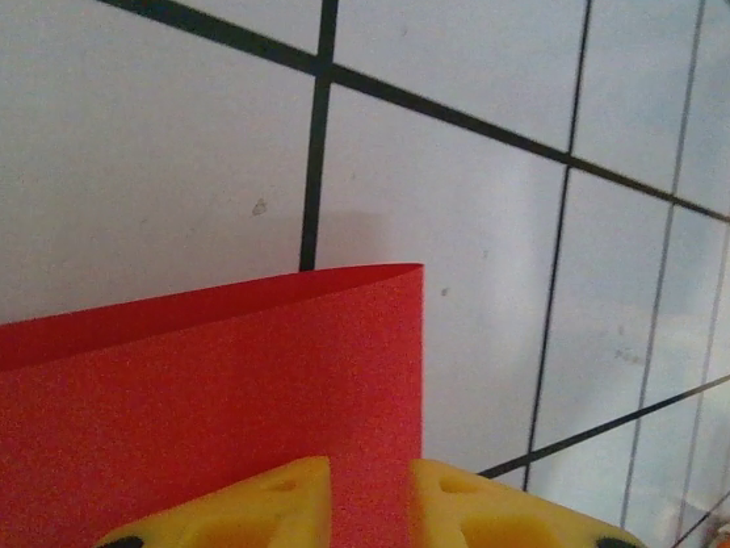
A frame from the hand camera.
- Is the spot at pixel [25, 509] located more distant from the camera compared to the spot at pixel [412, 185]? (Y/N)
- N
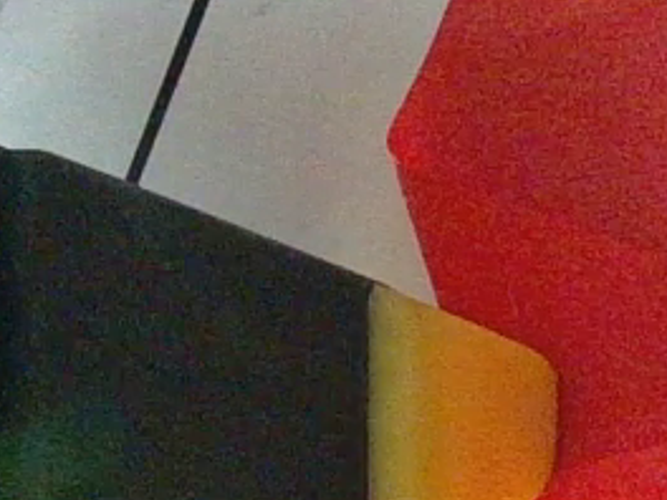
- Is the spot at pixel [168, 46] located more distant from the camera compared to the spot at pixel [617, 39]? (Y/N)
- Y
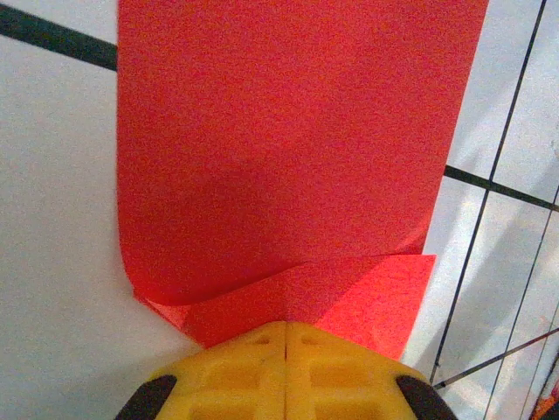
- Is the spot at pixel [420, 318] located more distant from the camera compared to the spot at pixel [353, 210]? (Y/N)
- Y
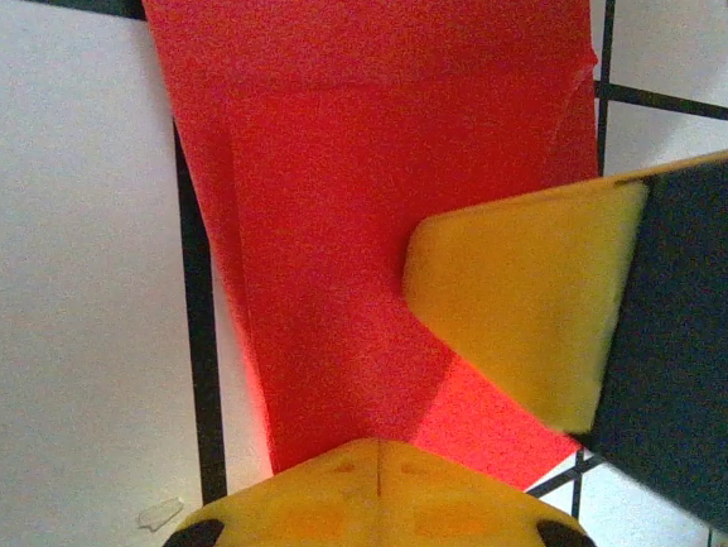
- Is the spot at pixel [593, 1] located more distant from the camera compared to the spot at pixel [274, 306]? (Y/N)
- Y
